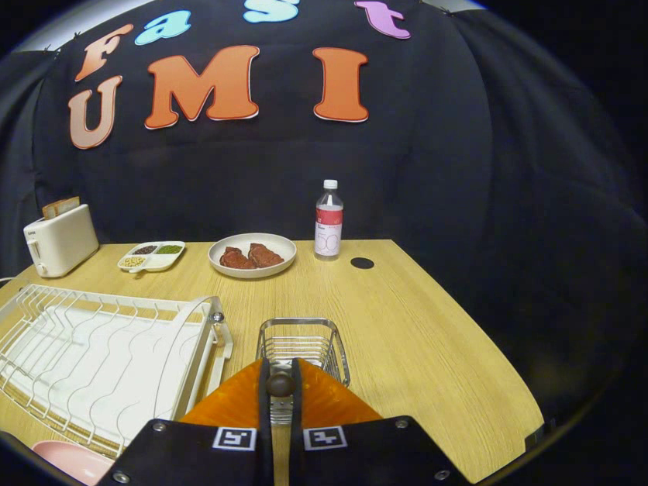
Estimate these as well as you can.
depth of the spot at pixel 123,360
Answer: 19.4 centimetres.
depth of the spot at pixel 211,313
Answer: 22.8 centimetres.
depth of the spot at pixel 235,146
Answer: 59.2 centimetres.
depth of the spot at pixel 293,106
Answer: 56.5 centimetres.
depth of the spot at pixel 160,405
Answer: 15.2 centimetres.
